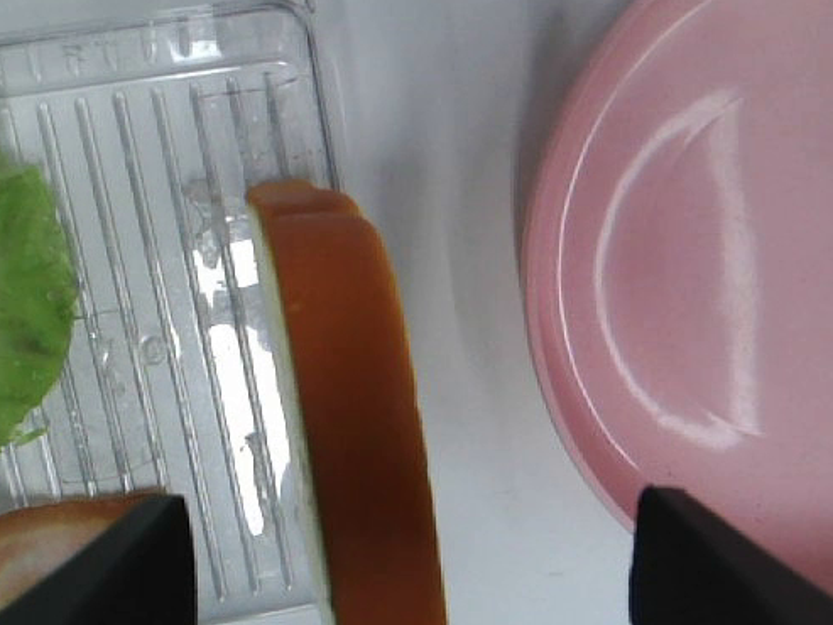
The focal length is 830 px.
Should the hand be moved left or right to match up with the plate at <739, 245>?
right

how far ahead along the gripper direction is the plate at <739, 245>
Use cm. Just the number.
15.3

